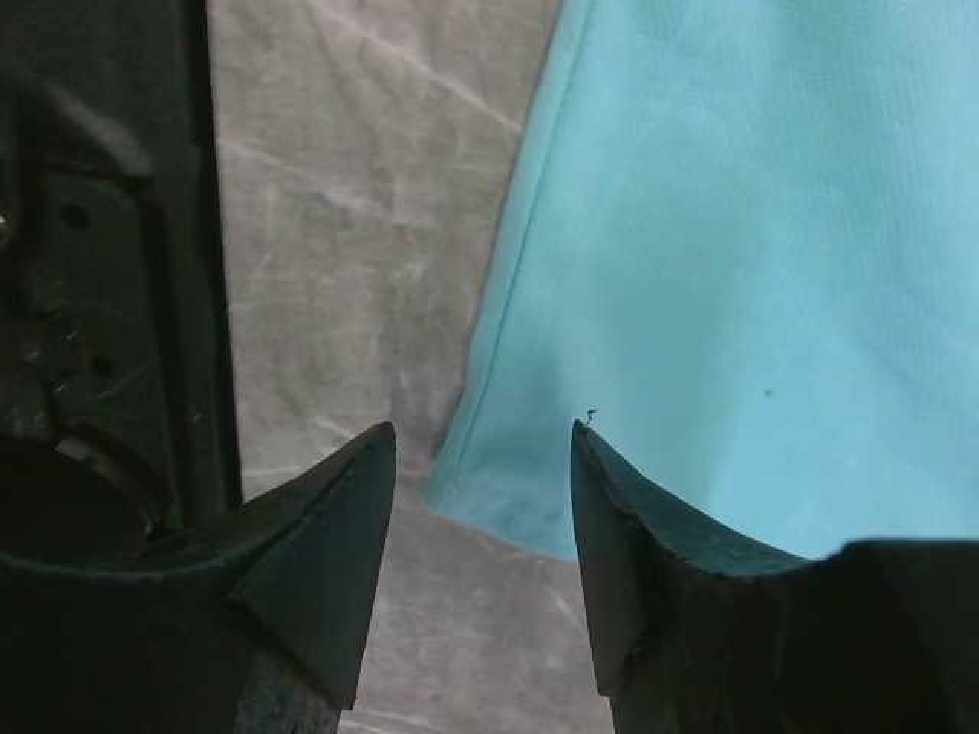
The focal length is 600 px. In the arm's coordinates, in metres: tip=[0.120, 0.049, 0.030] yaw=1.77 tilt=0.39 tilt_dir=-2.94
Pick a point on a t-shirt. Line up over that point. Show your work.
T-shirt: at (735, 230)
Where the gripper would land: (483, 387)
Offset right in the picture ~ 0.064 m
Offset up in the picture ~ 0.045 m
Picture right, in the arm's axes = (cos(yaw), sin(yaw)) = (cos(1.77), sin(1.77)) = (-0.198, 0.980)
Picture up, in the arm's axes = (-sin(yaw), cos(yaw)) = (-0.980, -0.198)
Move = offset right * picture right + offset up * picture up = 0.064 * (-0.198, 0.980) + 0.045 * (-0.980, -0.198) = (-0.057, 0.054) m
Goal = tip + move = (0.120, 0.049) + (-0.057, 0.054) = (0.063, 0.103) m
Length of the move = sqrt((-0.057)**2 + 0.054**2) = 0.079 m
Lined up before the move (within 0.02 m)? 0.079 >= 0.02, so no
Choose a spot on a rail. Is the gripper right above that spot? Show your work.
Rail: at (92, 230)
Where the gripper would land: (483, 387)
Offset right in the picture ~ -0.095 m
Offset up in the picture ~ 0.047 m
Picture right, in the arm's axes = (cos(yaw), sin(yaw)) = (cos(1.77), sin(1.77)) = (-0.198, 0.980)
Picture up, in the arm's axes = (-sin(yaw), cos(yaw)) = (-0.980, -0.198)
Move = offset right * picture right + offset up * picture up = -0.095 * (-0.198, 0.980) + 0.047 * (-0.980, -0.198) = (-0.027, -0.102) m
Goal = tip + move = (0.120, 0.049) + (-0.027, -0.102) = (0.093, -0.053) m
Length of the move = sqrt((-0.027)**2 + (-0.102)**2) = 0.106 m
Lined up (within 0.02 m)? 0.106 >= 0.02, so no
